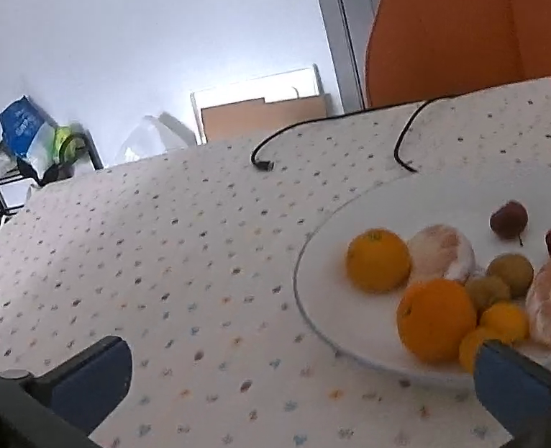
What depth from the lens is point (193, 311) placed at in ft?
1.218

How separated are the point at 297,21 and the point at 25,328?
154.0 cm

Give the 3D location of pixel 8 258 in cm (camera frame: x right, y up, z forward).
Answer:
(-29.7, -3.9, 54.5)

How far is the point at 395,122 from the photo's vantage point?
1.886 feet

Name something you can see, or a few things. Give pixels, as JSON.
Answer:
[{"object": "black cable", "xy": [400, 142]}]

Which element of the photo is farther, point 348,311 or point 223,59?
point 223,59

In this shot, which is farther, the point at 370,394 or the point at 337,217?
the point at 337,217

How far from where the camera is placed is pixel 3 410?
0.074 meters

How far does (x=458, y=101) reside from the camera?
56.8 cm

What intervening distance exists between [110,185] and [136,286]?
265mm

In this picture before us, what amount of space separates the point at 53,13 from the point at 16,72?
312 mm

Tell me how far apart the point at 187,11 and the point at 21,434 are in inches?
73.82

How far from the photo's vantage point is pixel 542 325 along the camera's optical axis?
0.238 metres

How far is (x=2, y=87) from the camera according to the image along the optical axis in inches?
78.98

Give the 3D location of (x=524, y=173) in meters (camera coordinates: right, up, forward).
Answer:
(0.173, 0.035, 0.345)

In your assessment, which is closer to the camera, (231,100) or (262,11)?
(262,11)

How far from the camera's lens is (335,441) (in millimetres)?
244

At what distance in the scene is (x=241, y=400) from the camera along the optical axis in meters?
0.285
